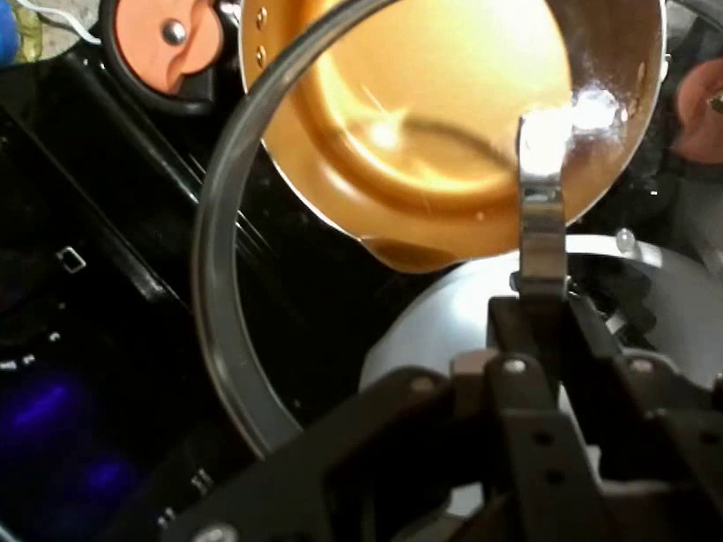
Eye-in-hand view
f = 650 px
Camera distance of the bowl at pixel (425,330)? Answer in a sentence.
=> Along the camera's viewing axis, the bowl at pixel (425,330) is 399mm out.
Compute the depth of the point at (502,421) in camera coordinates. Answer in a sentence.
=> From the lens, the point at (502,421) is about 100mm away.
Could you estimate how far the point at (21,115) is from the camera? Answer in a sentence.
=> Looking through the camera, the point at (21,115) is about 475mm away.
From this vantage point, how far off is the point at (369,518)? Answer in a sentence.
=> The distance from the camera to the point at (369,518) is 110mm.
